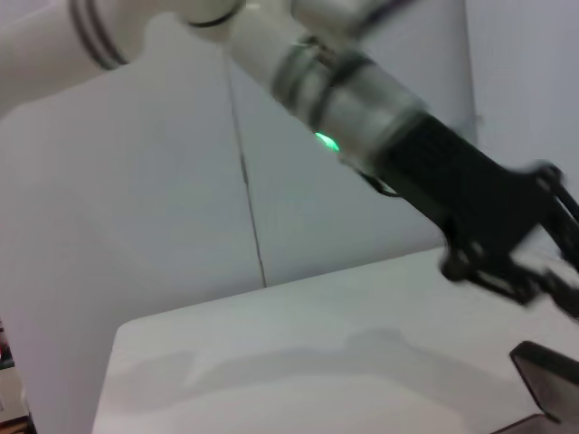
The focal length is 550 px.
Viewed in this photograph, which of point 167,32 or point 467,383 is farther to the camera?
point 167,32

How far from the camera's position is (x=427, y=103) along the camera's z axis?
84.9 cm

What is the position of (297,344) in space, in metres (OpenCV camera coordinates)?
(0.002, 0.150, 0.647)

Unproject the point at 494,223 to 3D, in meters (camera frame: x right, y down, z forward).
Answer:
(0.121, 0.003, 0.335)

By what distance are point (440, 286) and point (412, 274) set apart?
0.210ft

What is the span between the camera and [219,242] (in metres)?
0.84

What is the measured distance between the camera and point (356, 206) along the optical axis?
0.87 m

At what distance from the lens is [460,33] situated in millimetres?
831

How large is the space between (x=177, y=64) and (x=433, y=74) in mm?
382

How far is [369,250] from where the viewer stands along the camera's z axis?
89.3cm

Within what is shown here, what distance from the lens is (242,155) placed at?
0.81 meters

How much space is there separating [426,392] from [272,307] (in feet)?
1.01

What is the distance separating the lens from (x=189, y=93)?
2.538ft

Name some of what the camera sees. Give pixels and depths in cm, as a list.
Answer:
- case (547, 381): 36.4 cm

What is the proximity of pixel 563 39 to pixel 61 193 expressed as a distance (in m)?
0.68

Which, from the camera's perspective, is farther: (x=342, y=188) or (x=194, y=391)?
(x=342, y=188)

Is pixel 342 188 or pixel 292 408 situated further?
pixel 342 188

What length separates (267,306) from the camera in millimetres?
776
